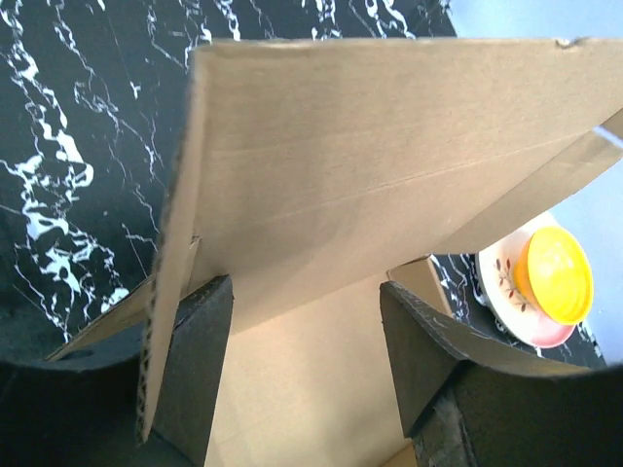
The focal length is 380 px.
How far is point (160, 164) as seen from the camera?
350 millimetres

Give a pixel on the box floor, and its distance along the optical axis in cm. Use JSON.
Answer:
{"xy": [302, 375], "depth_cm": 35.9}

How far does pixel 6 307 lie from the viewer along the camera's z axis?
0.906ft

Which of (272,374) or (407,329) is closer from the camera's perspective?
(407,329)

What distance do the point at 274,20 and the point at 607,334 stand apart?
26.67 inches

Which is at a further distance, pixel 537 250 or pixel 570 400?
pixel 537 250

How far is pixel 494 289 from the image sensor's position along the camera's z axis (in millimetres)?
488

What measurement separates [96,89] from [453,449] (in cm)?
38.9

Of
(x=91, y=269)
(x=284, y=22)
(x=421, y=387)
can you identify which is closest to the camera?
(x=421, y=387)

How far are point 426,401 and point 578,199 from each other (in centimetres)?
63.0

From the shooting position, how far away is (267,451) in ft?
1.080

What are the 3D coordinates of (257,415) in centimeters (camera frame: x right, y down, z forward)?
(-4.9, 15.8, 33.3)

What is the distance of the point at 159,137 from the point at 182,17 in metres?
0.145

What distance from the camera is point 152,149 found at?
35.1cm

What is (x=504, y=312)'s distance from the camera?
1.592 ft

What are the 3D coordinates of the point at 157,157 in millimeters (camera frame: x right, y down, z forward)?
(-145, -74, 351)

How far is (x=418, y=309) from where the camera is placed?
0.111 metres

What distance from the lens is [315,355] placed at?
1.212 ft
